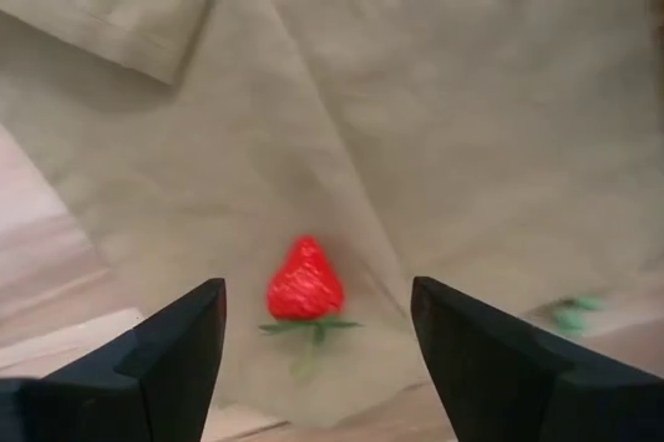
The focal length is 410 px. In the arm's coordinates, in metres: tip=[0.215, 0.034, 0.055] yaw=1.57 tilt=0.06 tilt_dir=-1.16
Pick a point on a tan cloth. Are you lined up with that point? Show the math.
Tan cloth: pixel (431, 131)
Going straight down, the gripper lands at: (320, 214)
Gap right in the picture ≈ 0.042 m
Gap up in the picture ≈ 0.032 m
Picture right, in the arm's axes = (cos(yaw), sin(yaw)) = (cos(1.57), sin(1.57)) = (0.001, 1.000)
Picture up, in the arm's axes = (-sin(yaw), cos(yaw)) = (-1.000, 0.001)
Move = gap right × picture right + gap up × picture up = 0.042 × (0.001, 1.000) + 0.032 × (-1.000, 0.001) = (-0.032, 0.042) m
New position = tip + move = (0.215, 0.034) + (-0.032, 0.042) = (0.183, 0.076) m
Length of the move = √((-0.032)² + 0.042²) = 0.053 m
Lined up (within 0.02 m)? 0.053 ≥ 0.02, so no
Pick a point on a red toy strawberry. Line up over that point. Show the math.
Red toy strawberry: pixel (304, 290)
Going straight down, the gripper lands at: (320, 214)
Gap right in the picture ≈ -0.006 m
Gap up in the picture ≈ -0.026 m
Picture right, in the arm's axes = (cos(yaw), sin(yaw)) = (cos(1.57), sin(1.57)) = (0.001, 1.000)
Picture up, in the arm's axes = (-sin(yaw), cos(yaw)) = (-1.000, 0.001)
Move = gap right × picture right + gap up × picture up = -0.006 × (0.001, 1.000) + (-0.026) × (-1.000, 0.001) = (0.026, -0.006) m
New position = tip + move = (0.215, 0.034) + (0.026, -0.006) = (0.241, 0.028) m
Length of the move = √(0.026² + (-0.006)²) = 0.027 m
Lined up already (within 0.02 m)? 0.027 ≥ 0.02, so no
